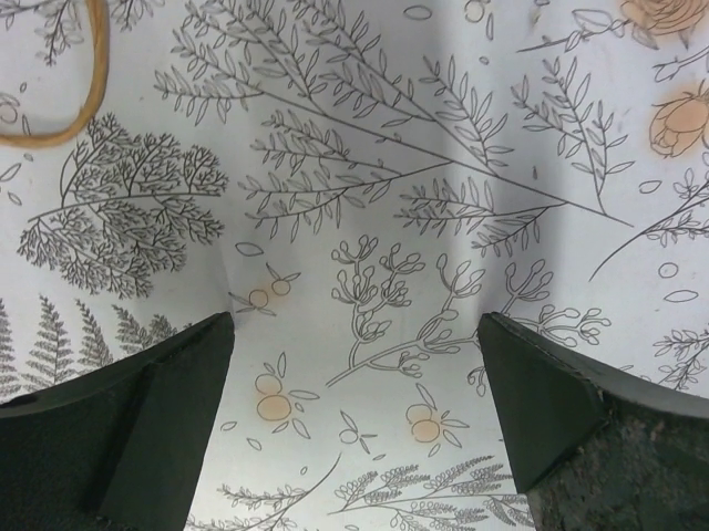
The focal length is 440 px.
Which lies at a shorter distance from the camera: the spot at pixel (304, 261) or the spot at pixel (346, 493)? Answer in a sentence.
The spot at pixel (304, 261) is nearer the lens.

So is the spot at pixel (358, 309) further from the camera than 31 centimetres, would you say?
no

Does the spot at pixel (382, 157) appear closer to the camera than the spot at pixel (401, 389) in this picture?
yes

